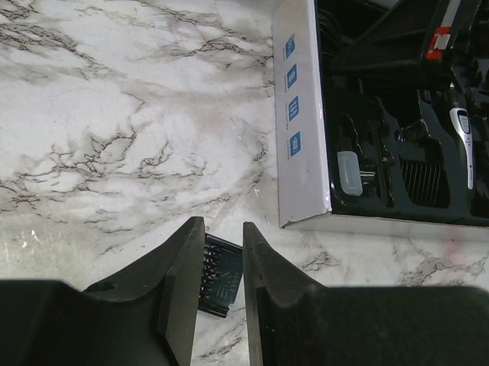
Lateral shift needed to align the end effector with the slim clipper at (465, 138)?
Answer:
Right: 215 mm
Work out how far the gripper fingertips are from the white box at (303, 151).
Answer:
Approx. 112 mm
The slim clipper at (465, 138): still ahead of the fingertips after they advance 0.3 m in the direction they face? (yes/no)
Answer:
No
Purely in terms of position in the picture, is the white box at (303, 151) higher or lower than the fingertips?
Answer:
Higher
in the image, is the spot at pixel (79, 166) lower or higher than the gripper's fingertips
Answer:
Higher
